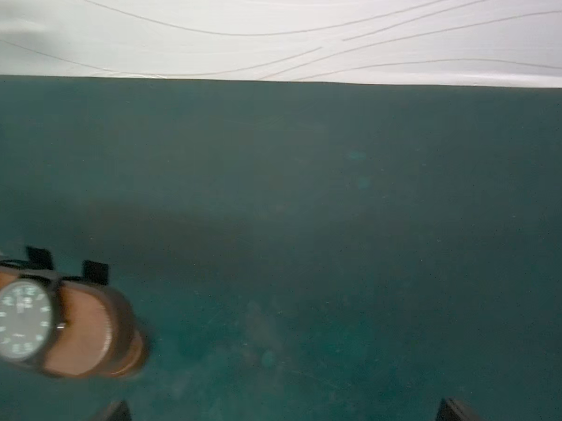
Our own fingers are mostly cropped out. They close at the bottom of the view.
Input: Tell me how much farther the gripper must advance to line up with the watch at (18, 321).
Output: Roughly 69 mm.
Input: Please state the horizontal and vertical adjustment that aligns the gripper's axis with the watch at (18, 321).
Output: Go 141 mm to the left and 24 mm down.
